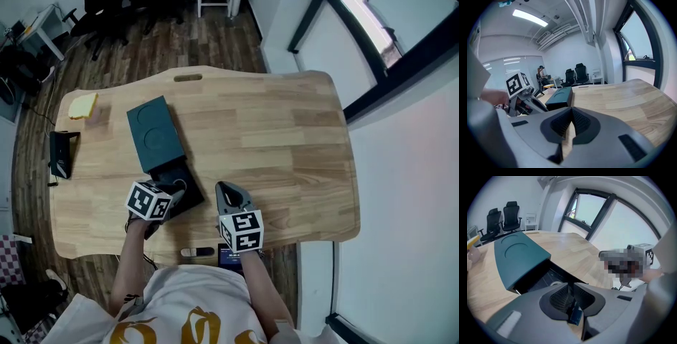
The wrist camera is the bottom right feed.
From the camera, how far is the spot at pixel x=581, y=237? The estimated depth of the spot at pixel x=581, y=237 from the camera is 74.9 centimeters.
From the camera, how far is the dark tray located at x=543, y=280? The estimated depth of the dark tray located at x=543, y=280 from the camera is 15.2 centimeters.
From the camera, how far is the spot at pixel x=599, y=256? The estimated depth of the spot at pixel x=599, y=256 from the camera is 14.0 centimeters.
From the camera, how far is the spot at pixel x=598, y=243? The estimated depth of the spot at pixel x=598, y=243 from the camera is 97.3 centimeters.
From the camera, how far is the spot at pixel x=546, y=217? The estimated depth of the spot at pixel x=546, y=217 from the camera is 123.3 centimeters.
